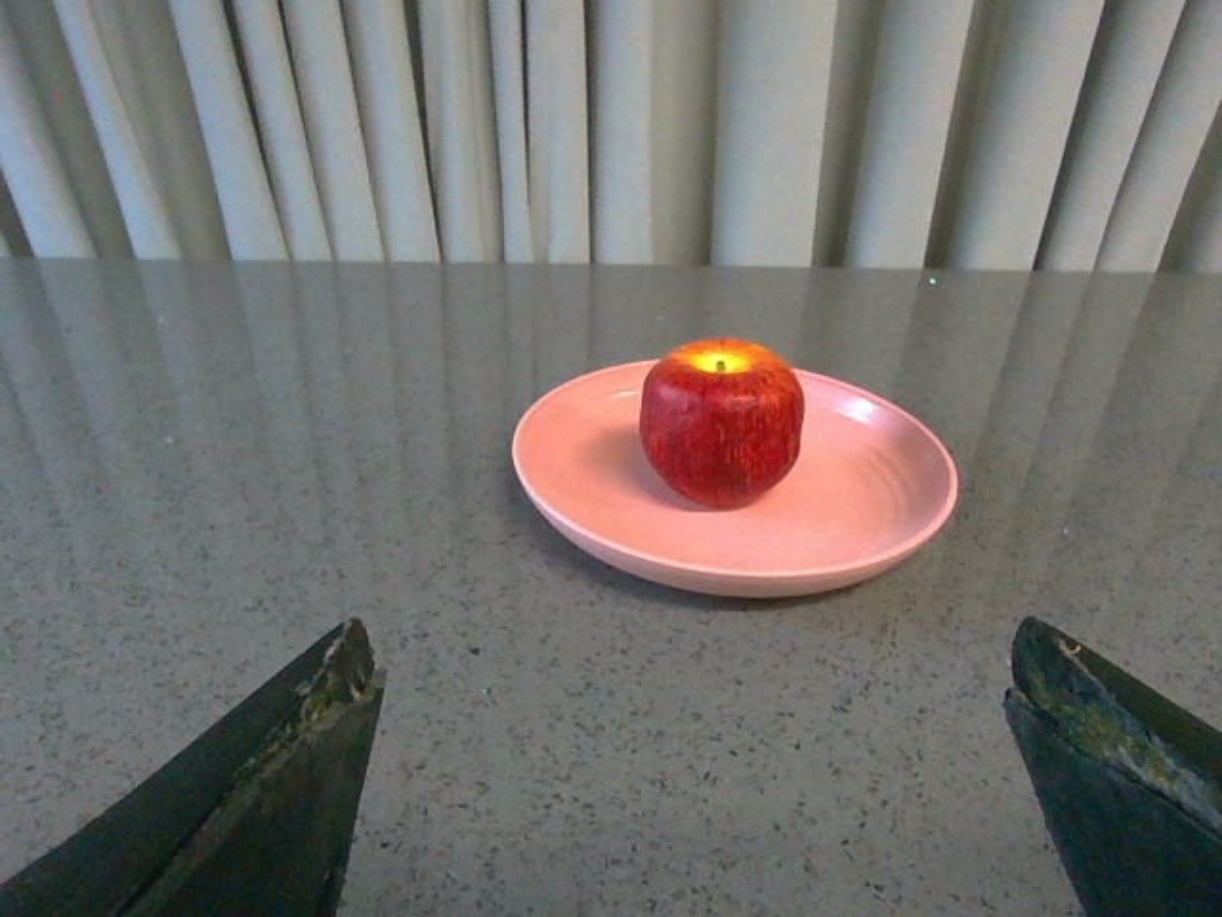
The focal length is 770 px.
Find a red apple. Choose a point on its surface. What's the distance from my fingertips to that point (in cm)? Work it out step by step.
Where the fingertips would meet: pixel (677, 630), depth: about 10.2 cm
Red apple: pixel (720, 423), depth: about 30.3 cm
Ahead = object depth - fingertip depth = 30.3 - 10.2 = 20.1 cm
Right of the fingertips: about 3.5 cm
Down from the fingertips: about -4.0 cm
Straight-line distance = sqrt(ahead^2 + right^2 + down^2) = sqrt(20.1^2 + 3.5^2 + (-4.0)^2) = 20.8 cm
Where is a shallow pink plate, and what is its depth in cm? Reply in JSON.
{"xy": [869, 501], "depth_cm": 34.5}
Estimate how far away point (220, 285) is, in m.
0.665
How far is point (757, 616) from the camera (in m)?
0.284
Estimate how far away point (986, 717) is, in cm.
24.3
